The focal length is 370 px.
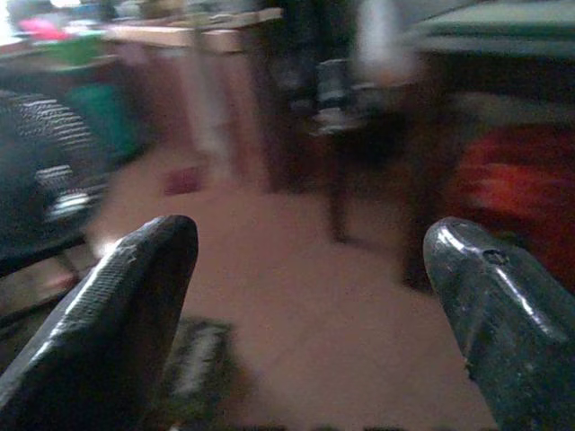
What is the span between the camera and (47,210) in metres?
0.493

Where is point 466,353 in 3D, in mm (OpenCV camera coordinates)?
(38, 30, 78)

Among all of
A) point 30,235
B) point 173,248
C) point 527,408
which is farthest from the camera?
point 30,235

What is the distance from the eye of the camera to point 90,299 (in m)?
0.061

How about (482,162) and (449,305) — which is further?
(482,162)

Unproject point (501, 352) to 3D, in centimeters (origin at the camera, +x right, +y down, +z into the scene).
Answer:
(3.9, 2.6, 6.8)

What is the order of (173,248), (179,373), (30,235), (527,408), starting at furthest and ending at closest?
(179,373)
(30,235)
(173,248)
(527,408)

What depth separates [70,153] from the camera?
508 millimetres

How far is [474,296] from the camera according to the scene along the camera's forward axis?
0.076 meters

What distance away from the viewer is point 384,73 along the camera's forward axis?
3.215 feet

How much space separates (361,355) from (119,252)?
3.064ft

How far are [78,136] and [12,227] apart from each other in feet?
0.483

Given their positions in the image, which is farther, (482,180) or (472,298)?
(482,180)

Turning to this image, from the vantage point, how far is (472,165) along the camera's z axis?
0.884m

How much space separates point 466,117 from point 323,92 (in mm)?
382

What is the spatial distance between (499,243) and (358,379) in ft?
2.920

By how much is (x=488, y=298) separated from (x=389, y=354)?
92.2 cm

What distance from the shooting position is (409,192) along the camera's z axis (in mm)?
930

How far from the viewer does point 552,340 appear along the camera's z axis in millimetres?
58

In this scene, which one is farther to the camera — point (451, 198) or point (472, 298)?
point (451, 198)

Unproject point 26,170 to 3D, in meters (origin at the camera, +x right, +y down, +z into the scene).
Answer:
(-0.340, -0.055, 0.468)

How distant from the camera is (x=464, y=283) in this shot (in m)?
0.079

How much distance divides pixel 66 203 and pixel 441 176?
76.8 cm
